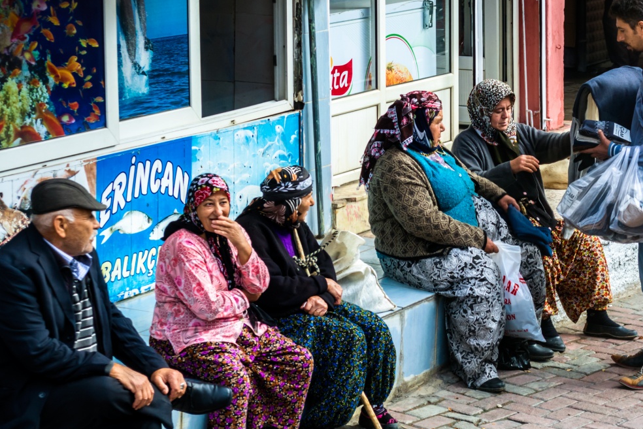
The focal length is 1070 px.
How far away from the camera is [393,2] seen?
8.05 metres

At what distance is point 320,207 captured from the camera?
679 cm

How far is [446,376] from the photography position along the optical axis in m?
5.80

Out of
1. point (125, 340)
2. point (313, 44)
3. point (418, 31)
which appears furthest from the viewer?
point (418, 31)

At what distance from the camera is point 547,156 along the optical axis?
6384 mm

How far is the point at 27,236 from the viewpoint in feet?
12.5

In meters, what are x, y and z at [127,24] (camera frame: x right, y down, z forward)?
(-1.04, -1.02, 5.72)

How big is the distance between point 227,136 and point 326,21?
1139mm

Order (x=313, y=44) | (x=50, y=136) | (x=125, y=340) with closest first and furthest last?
(x=125, y=340) < (x=50, y=136) < (x=313, y=44)

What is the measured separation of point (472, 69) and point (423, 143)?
3.53 m

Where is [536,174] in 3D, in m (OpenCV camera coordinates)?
(1.23, -0.23, 6.11)

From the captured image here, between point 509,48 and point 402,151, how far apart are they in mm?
3975

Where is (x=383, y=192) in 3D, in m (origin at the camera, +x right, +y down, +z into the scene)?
(0.32, -0.11, 5.51)

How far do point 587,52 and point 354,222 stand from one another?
676 centimetres

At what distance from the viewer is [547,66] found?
9.13 m

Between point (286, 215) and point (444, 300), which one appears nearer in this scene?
point (286, 215)

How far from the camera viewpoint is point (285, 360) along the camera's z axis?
14.8 ft

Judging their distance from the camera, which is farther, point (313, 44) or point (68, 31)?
point (313, 44)

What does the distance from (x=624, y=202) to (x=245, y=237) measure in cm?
197

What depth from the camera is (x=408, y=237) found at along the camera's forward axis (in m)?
5.64

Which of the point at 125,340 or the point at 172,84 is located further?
the point at 172,84

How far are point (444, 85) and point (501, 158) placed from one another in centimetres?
244

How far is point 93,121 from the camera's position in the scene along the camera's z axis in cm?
546
